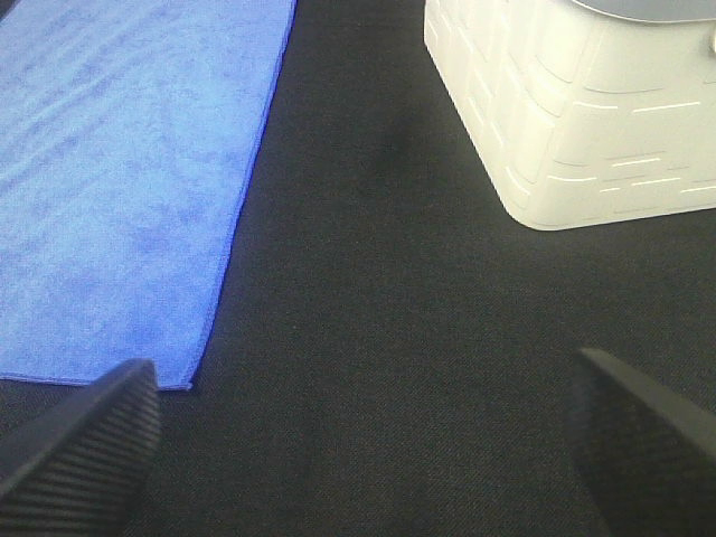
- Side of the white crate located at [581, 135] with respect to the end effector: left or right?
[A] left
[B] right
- B
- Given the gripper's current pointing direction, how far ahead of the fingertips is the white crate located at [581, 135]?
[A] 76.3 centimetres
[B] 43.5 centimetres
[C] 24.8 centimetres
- C
